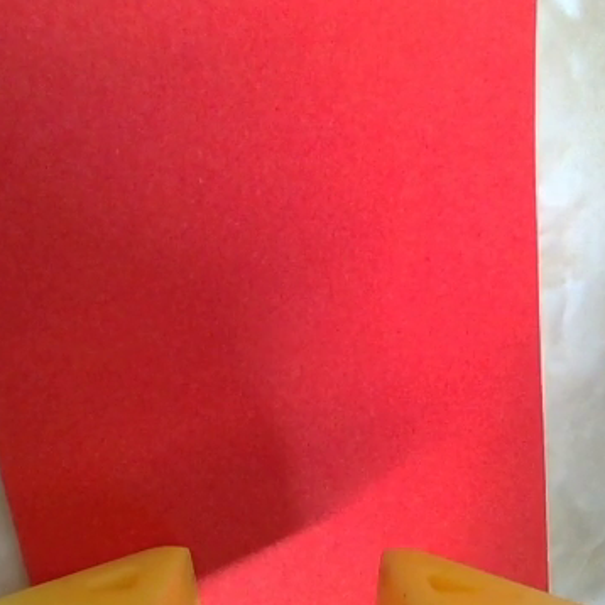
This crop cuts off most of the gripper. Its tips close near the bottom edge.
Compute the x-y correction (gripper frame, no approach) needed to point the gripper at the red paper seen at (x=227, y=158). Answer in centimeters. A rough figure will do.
left: 1, then up: 6
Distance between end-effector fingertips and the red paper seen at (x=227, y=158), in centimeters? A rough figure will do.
6
